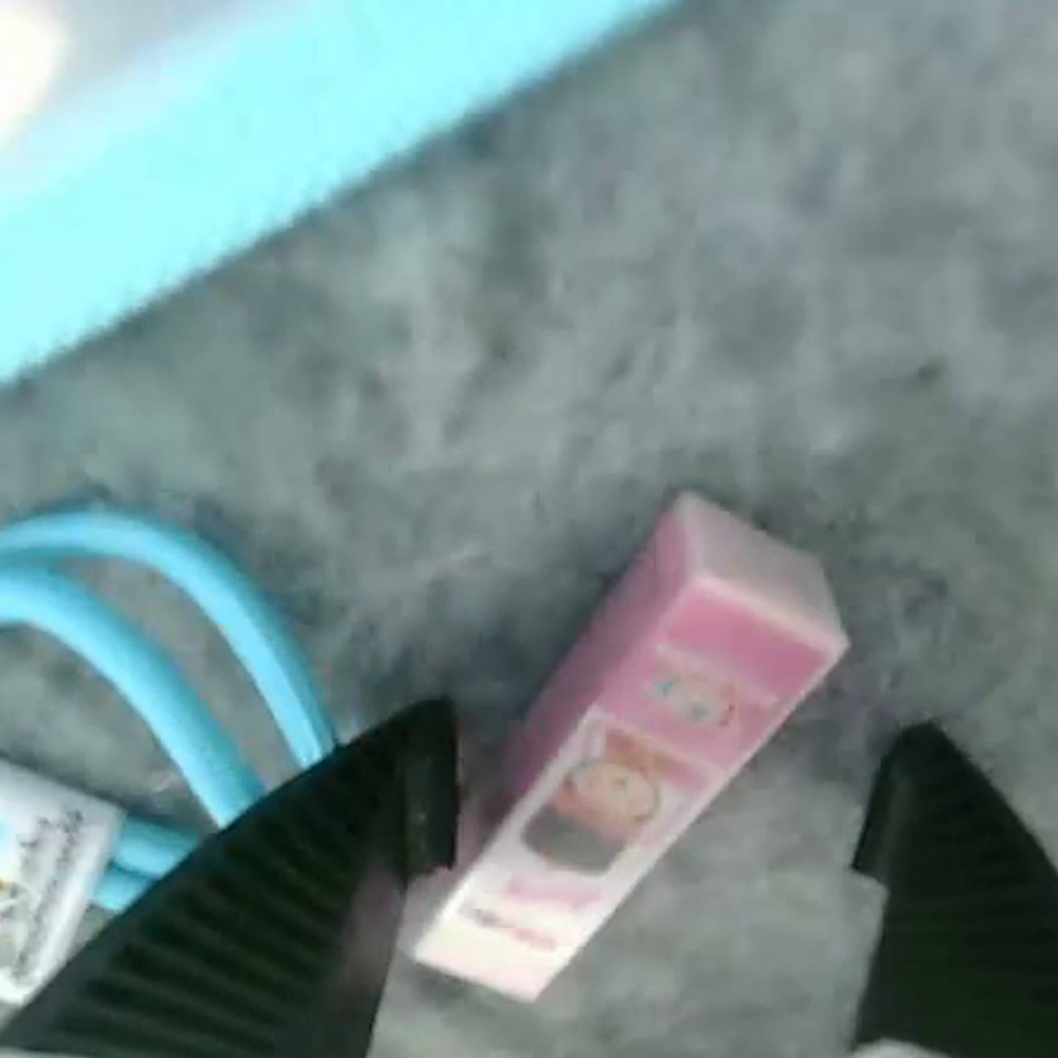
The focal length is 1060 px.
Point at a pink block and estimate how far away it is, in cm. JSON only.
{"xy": [656, 713], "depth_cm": 10.2}
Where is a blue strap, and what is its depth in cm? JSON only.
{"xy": [110, 640], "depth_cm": 11.2}
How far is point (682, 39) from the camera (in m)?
0.09
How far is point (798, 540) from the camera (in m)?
0.11
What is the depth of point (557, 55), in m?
0.09
